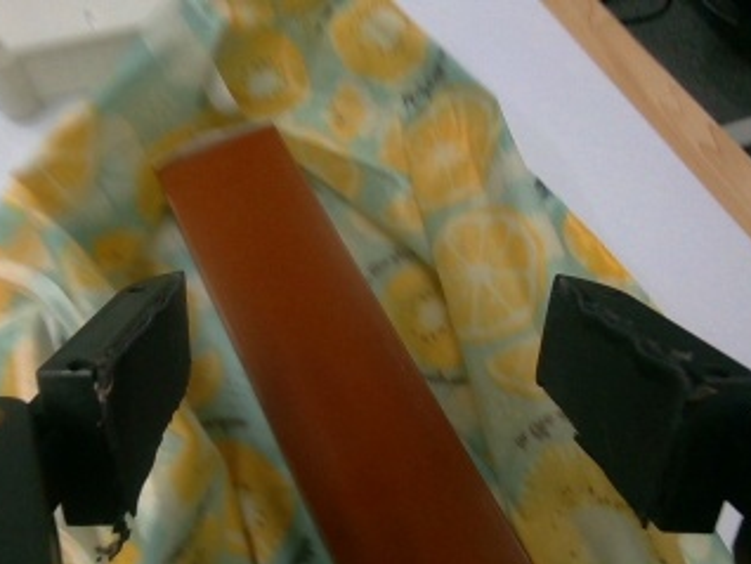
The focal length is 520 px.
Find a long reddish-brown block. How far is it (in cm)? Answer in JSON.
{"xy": [322, 355], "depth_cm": 16.0}
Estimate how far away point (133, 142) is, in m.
0.176
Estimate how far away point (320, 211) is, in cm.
18.0
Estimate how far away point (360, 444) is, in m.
0.150
